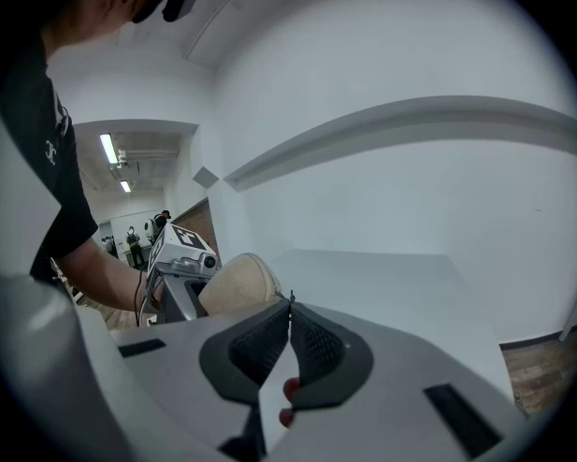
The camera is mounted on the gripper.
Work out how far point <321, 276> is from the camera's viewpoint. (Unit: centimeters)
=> 62.1 centimeters or so.
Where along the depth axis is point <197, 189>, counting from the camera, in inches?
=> 75.1 inches, roughly.
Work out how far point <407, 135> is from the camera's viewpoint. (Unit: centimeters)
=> Looks like 49.9 centimeters.
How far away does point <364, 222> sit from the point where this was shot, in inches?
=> That's 29.3 inches.
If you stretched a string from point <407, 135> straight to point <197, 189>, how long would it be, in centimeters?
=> My estimate is 242.9 centimeters.
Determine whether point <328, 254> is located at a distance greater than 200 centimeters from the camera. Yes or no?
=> no
